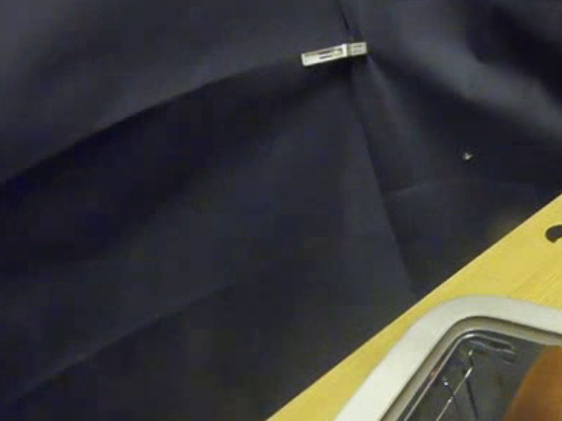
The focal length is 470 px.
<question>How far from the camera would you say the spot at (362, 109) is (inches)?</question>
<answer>I'd say 30.1 inches.</answer>
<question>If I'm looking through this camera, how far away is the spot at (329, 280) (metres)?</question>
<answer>0.817 metres.</answer>
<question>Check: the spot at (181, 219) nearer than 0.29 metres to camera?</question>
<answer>no</answer>
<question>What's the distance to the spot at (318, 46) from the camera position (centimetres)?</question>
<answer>Somewhere near 69.8 centimetres.</answer>
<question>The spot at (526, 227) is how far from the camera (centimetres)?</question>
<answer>I'd estimate 48.6 centimetres.</answer>
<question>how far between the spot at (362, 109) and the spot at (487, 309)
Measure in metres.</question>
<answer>About 0.625 metres.</answer>
